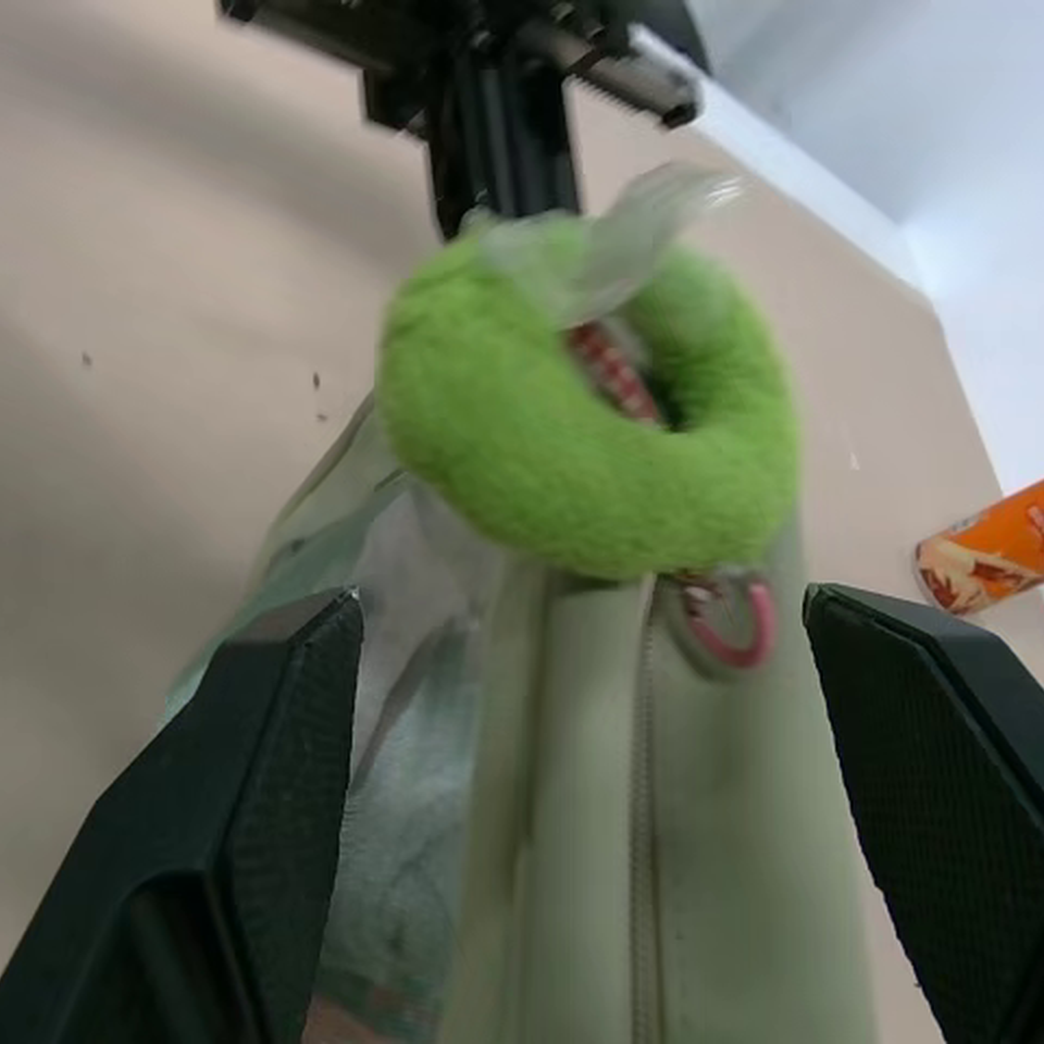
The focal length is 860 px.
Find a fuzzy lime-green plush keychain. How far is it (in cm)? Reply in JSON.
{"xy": [492, 412], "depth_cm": 10.3}
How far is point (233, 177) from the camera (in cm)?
35.3
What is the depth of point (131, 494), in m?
0.264
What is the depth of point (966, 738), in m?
0.070
